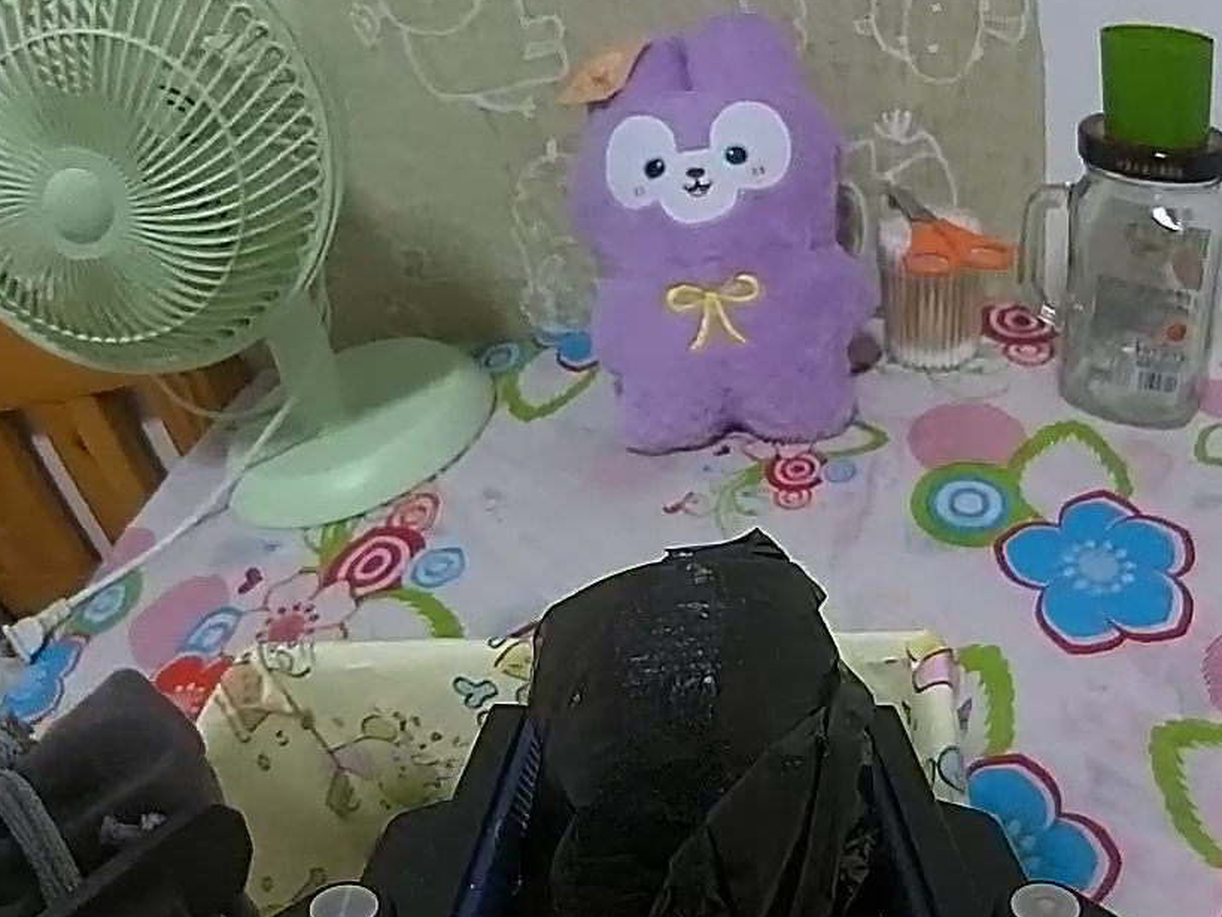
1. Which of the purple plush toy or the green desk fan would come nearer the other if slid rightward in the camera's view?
the green desk fan
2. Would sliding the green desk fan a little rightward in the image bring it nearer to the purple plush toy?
yes
